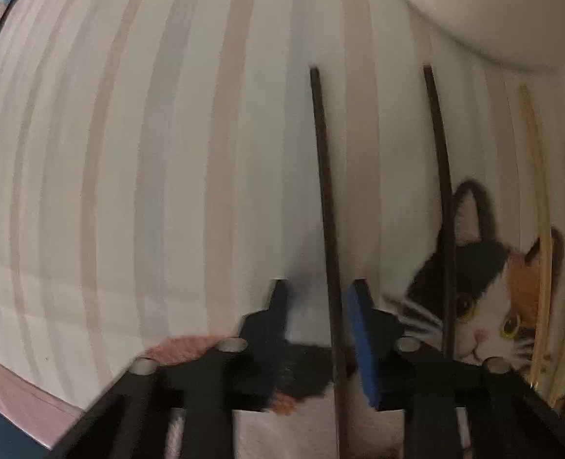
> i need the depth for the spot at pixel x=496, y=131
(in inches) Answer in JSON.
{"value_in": 4.1}
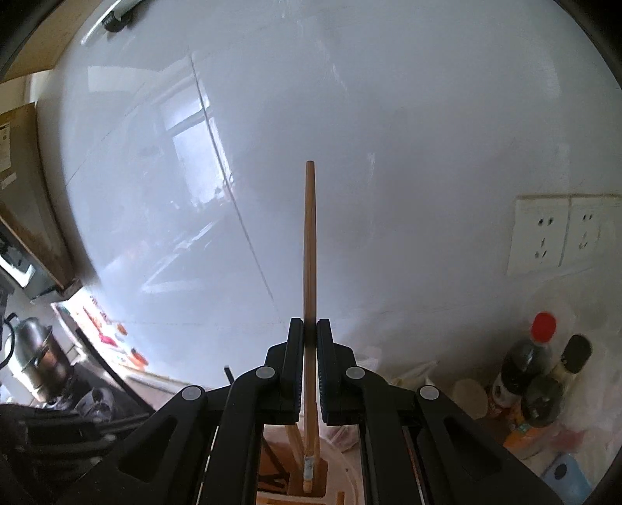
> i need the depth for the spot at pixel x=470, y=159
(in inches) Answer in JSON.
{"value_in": 6.4}
